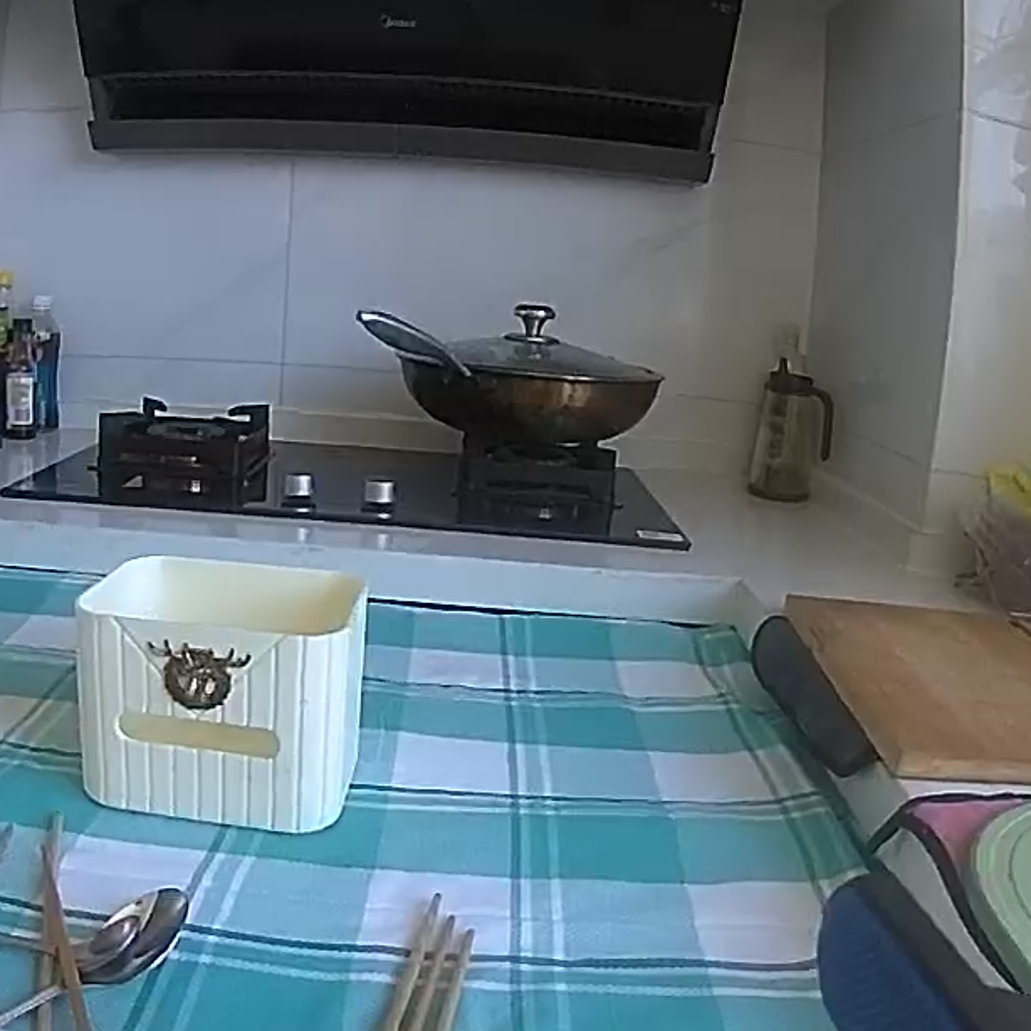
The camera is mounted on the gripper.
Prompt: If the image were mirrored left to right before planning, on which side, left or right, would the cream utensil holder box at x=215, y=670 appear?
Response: right

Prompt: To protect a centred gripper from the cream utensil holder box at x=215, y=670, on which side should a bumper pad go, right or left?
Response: left

